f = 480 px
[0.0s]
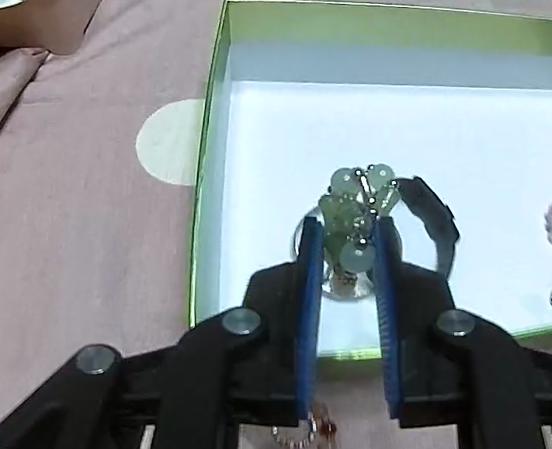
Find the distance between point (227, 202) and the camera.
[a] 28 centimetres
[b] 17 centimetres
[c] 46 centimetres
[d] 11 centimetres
a
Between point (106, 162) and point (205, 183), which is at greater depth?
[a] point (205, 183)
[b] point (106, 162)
b
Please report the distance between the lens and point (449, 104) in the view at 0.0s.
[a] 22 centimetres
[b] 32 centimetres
b
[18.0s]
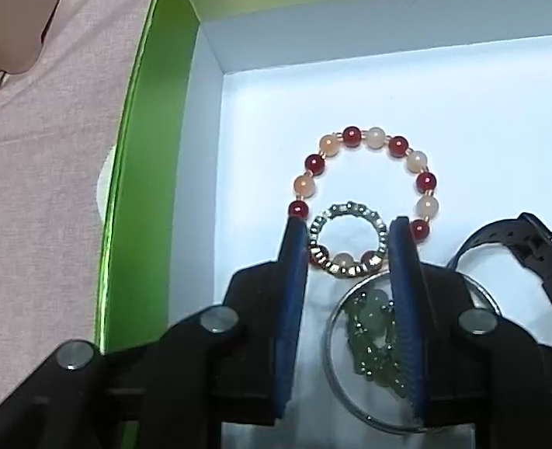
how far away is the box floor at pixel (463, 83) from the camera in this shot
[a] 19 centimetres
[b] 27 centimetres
a
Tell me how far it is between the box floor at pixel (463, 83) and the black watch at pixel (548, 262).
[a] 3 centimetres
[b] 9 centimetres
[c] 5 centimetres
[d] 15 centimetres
b
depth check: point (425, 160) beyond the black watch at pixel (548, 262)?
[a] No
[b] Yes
b
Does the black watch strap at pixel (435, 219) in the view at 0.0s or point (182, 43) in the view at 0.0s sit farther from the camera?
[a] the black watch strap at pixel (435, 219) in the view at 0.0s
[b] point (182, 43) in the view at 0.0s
b
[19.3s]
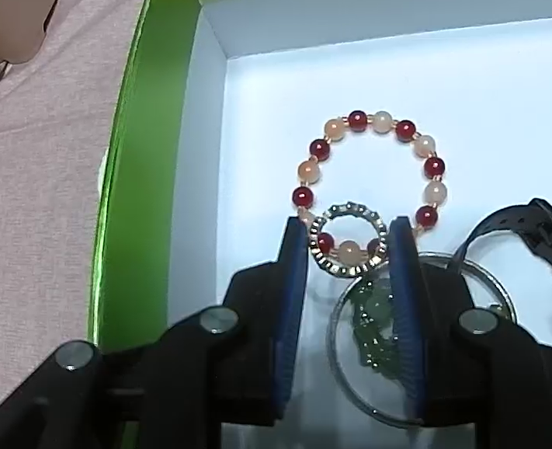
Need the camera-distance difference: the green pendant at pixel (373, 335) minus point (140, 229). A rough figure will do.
2 centimetres
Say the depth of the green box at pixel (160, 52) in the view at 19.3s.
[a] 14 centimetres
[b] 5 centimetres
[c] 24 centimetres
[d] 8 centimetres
a
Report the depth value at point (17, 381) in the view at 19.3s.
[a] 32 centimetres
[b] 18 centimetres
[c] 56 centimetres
b
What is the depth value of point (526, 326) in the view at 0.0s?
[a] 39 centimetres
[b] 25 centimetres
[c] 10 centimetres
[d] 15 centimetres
b
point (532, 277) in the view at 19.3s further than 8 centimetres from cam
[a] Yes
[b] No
a
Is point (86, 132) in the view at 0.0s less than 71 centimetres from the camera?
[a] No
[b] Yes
b
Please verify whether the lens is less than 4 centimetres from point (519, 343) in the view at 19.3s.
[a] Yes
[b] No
b
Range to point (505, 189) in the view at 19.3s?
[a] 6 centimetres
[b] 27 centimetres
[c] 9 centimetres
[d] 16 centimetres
d
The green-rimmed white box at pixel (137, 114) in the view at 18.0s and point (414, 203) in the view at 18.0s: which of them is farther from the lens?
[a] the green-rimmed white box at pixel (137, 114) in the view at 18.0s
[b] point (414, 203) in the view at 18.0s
b
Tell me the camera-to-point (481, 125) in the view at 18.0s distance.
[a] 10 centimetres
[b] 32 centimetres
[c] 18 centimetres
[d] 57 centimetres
c
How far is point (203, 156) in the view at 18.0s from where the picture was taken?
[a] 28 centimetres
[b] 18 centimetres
b
